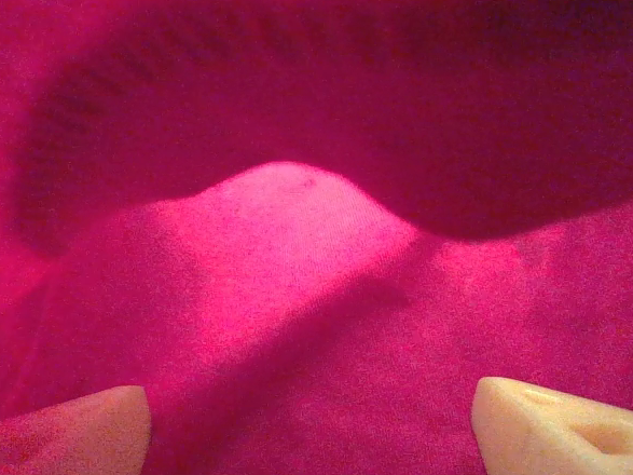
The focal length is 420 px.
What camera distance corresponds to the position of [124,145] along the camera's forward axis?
143 millimetres

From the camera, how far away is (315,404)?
10.8 centimetres

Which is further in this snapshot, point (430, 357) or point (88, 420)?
point (430, 357)

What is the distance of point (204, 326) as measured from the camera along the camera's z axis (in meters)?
0.117

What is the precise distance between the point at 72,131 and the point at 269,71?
71 mm

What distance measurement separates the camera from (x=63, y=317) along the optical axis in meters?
0.124

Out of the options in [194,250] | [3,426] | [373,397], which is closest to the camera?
[3,426]

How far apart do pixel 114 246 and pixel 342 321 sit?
0.250 feet

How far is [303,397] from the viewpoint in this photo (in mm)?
109

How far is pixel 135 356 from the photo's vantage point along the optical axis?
11.7 cm

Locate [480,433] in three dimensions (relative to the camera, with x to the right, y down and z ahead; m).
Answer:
(0.036, 0.043, 0.093)

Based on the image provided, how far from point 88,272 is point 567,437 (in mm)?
129

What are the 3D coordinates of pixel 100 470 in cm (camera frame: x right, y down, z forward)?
(-3.8, 4.1, 7.3)

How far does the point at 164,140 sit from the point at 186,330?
0.218 ft

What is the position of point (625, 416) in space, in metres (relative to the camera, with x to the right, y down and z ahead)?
(0.053, 0.030, 0.072)

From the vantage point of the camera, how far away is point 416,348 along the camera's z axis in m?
0.112

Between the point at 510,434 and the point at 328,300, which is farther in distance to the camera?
the point at 328,300

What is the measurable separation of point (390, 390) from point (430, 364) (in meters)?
0.012

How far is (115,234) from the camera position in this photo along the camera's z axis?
0.439ft

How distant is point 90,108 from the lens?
14.5 cm

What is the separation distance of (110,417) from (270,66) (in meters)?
0.114

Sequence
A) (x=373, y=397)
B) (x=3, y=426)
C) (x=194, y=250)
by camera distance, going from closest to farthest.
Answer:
(x=3, y=426) < (x=373, y=397) < (x=194, y=250)
